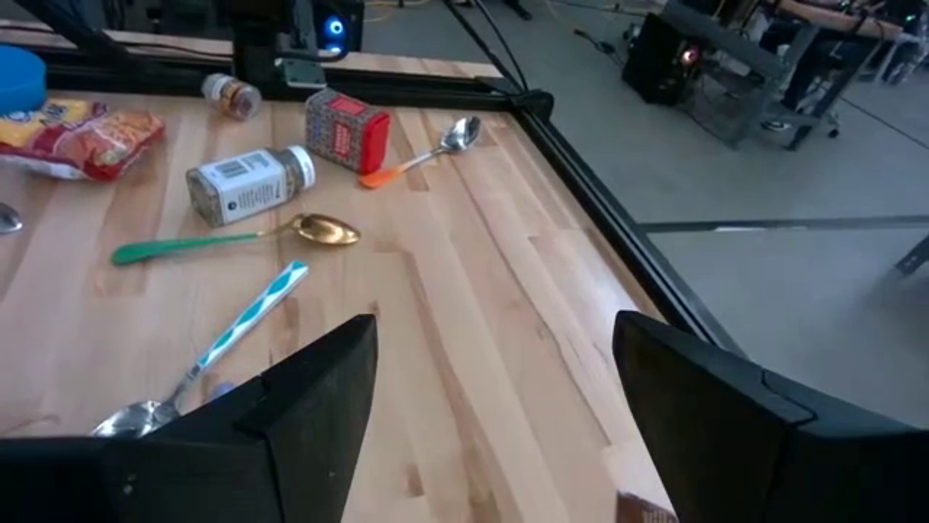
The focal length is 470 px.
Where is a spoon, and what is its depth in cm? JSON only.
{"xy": [459, 137], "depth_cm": 60.0}
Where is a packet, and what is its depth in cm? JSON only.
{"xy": [76, 140], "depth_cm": 40.8}
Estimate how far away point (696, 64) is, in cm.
325.3
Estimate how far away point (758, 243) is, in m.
2.303
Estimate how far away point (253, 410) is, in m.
0.063
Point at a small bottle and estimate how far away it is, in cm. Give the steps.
Location: (240, 186)
Edges: (191, 202), (311, 162)
Size in the image = sqrt((311 - 191)**2 + (202 - 162)**2) = 126 px
Physical size ~ 11.3 cm
Distance from the camera = focal length * physical size / size in the image = 470 * 11.3 / 126 = 42.2 cm
